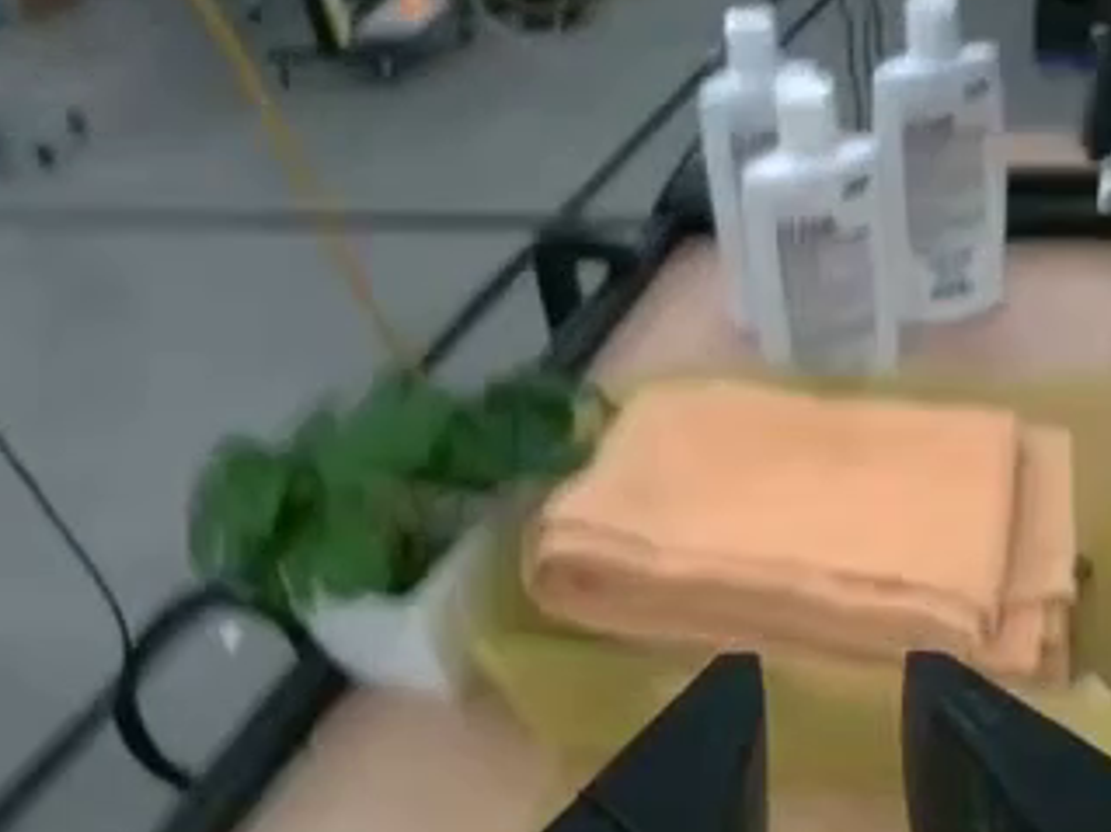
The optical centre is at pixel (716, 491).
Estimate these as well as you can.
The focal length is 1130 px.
Q1. Provide the 3D position vector of the bottle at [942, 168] in the camera's frame, axes x right, y down, z forward, in cm.
A1. (11.9, -17.0, 59.5)

